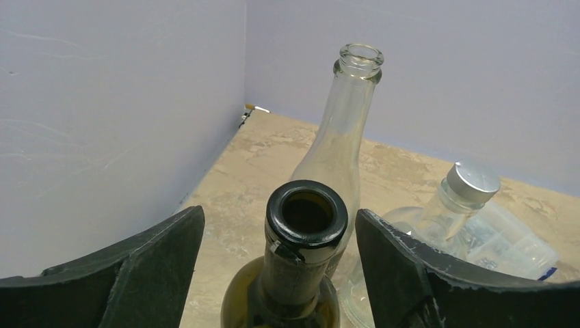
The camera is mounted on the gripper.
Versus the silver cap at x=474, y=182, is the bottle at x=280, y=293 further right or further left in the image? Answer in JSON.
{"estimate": "left"}

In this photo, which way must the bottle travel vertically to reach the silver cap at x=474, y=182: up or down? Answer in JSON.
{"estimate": "up"}

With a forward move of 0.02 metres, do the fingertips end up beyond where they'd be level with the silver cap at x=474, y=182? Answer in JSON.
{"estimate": false}

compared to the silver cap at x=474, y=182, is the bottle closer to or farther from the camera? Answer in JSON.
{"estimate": "closer"}

